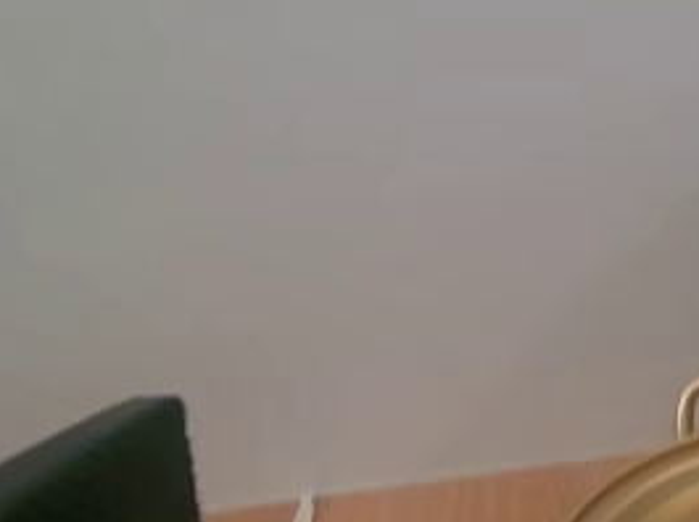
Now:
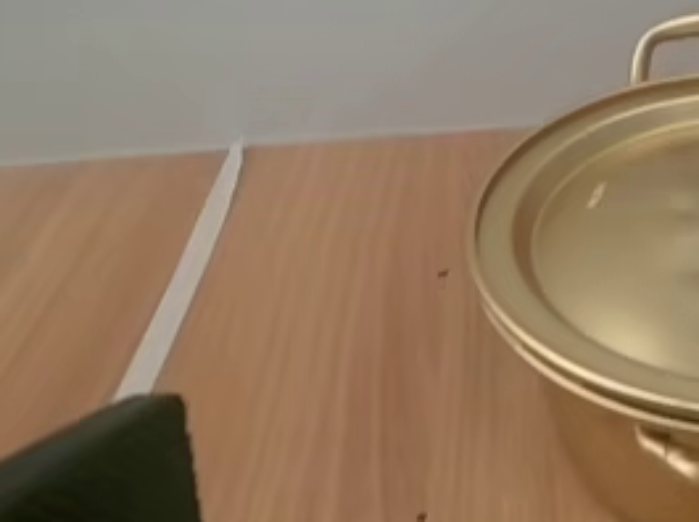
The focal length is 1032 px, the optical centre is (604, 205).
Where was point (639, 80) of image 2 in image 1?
[685, 434]
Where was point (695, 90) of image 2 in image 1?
out of view
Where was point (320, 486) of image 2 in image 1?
out of view
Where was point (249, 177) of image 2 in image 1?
out of view
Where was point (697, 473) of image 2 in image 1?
out of view
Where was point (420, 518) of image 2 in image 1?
out of view
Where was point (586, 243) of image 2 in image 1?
out of view
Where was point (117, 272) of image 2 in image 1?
out of view
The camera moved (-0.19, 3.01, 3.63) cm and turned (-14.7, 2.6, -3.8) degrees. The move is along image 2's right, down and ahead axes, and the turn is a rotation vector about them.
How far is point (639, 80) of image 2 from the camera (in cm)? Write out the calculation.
In image 1: (685, 434)
Lens distortion: small
With the camera's turn undone = (685, 434) rotated by (14.7, -2.6, 3.8) degrees = (630, 169)
Parallax in y = 169 − 80 = 89 px
Pixels from centre = 169 − 205 = -36 px
Depth = (focal length × move down − pixels from centre × move ahead) ÷ parallax = (1032 × 3.01 − (-36) × 3.63) ÷ 89 = (3106.32 − (-130.68)) ÷ 89 = 3237 ÷ 89 = 36.4 cm
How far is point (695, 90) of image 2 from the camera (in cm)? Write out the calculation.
In image 1: out of view, so can't triangulate
Depth by eye ≈ 35.7 cm
